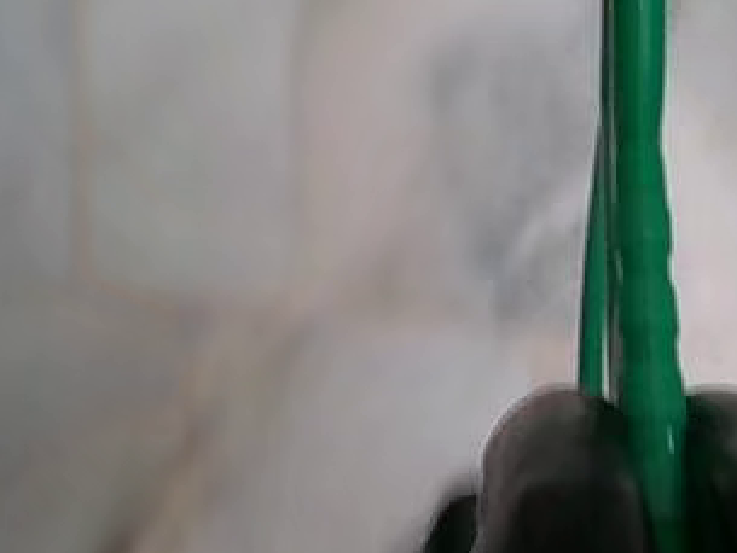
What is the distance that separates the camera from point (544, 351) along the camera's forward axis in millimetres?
615

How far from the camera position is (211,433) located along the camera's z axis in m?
0.668

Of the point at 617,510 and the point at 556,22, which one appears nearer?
the point at 617,510

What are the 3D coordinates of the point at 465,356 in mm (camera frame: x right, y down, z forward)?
(64, 53, 634)

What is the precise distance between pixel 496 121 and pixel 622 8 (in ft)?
1.780

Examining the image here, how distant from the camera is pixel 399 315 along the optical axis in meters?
0.643

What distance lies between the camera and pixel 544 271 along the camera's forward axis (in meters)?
0.625

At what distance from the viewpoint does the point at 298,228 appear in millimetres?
656

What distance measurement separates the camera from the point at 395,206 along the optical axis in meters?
0.644

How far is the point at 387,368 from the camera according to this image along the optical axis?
2.110ft

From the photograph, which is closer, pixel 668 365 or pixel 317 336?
pixel 668 365

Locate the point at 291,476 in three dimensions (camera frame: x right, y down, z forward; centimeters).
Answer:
(-5.1, 13.6, 65.5)

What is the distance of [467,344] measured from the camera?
634mm

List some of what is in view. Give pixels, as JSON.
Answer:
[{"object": "thin green hanger", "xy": [639, 134]}]

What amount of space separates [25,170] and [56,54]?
0.080m

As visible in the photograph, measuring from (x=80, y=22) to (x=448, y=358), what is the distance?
1.086 ft

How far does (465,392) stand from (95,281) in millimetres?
260
